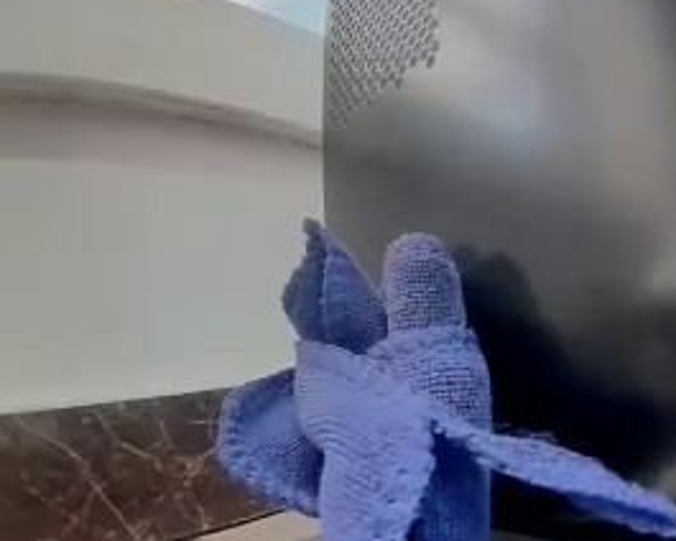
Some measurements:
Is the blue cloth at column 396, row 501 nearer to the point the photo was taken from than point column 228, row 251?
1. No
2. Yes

2. Yes

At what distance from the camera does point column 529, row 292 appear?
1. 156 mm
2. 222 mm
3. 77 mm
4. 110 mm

3. 77 mm

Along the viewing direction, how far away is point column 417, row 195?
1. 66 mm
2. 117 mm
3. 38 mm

2. 117 mm

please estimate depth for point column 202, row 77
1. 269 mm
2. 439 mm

1. 269 mm

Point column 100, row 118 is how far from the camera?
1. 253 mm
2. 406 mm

1. 253 mm

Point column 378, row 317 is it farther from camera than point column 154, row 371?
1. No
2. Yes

1. No

